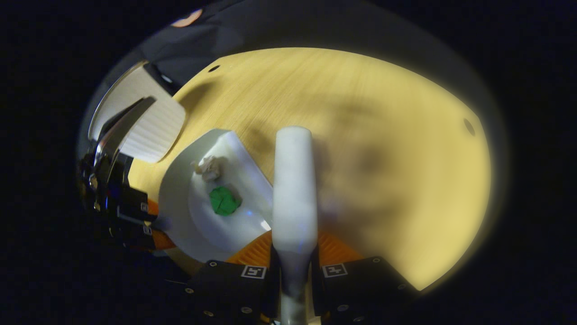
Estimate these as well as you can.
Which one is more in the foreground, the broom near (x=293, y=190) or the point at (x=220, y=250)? The broom near (x=293, y=190)
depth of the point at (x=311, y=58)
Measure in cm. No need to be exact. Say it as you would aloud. Twenty-six centimetres
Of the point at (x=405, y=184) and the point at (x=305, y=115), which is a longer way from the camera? The point at (x=305, y=115)
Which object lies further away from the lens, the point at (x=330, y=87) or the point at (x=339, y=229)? The point at (x=330, y=87)
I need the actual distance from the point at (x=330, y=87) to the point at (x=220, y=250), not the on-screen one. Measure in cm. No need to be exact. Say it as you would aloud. Thirty-five centimetres
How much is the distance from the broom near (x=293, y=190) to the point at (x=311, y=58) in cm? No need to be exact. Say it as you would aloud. Thirty-six centimetres
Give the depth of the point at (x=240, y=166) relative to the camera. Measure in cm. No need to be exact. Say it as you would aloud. Twenty centimetres
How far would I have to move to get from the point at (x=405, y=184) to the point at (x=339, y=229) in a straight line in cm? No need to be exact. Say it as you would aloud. Eleven centimetres
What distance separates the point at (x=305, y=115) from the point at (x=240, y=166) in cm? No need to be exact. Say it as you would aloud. Thirteen centimetres
